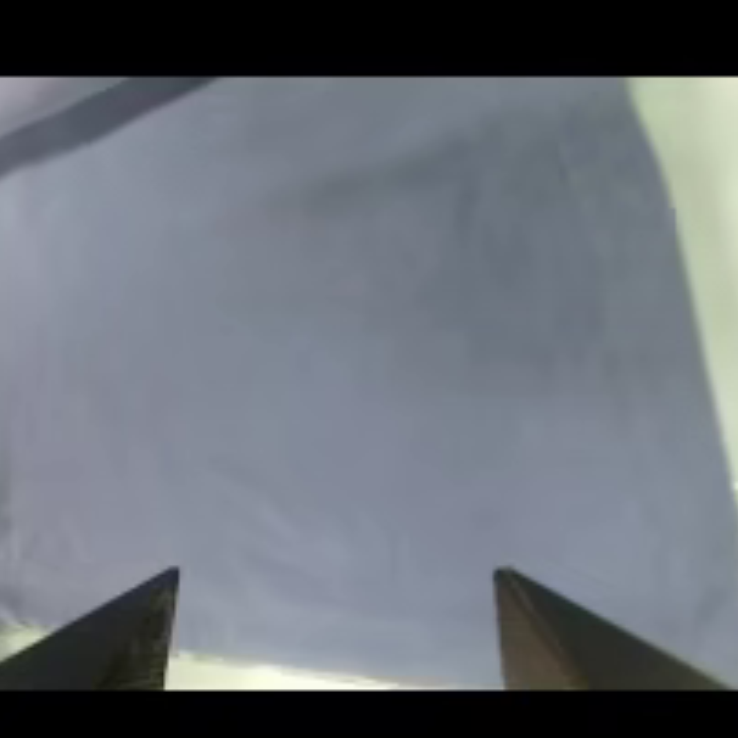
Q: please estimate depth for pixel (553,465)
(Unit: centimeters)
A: about 24 centimeters
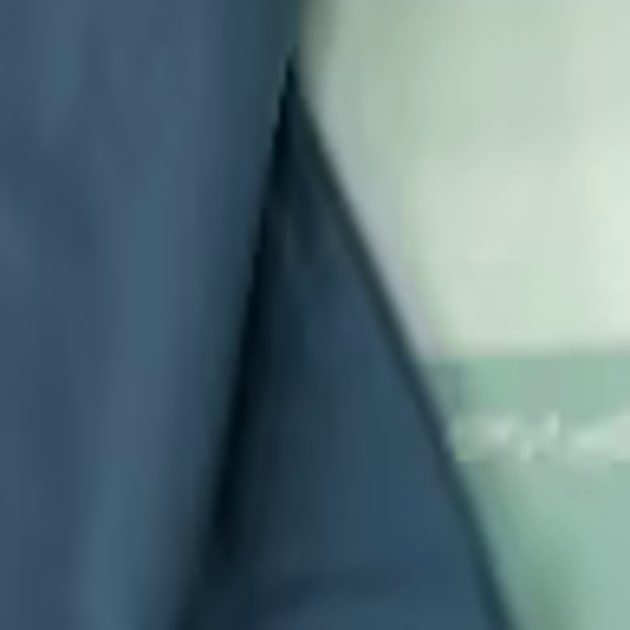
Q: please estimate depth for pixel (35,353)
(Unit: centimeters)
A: about 38 centimeters
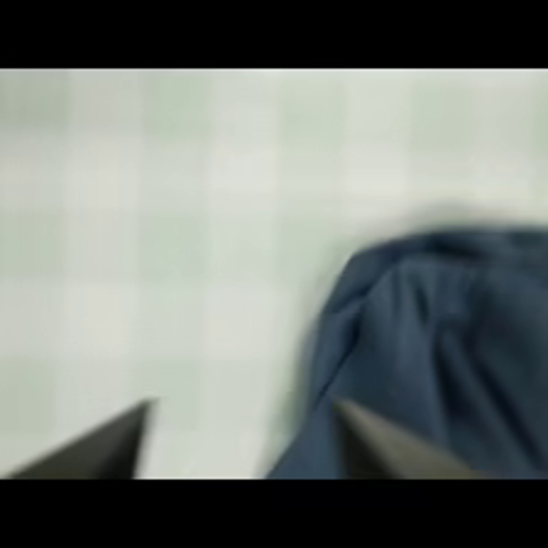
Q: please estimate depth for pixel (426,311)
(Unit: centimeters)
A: about 33 centimeters
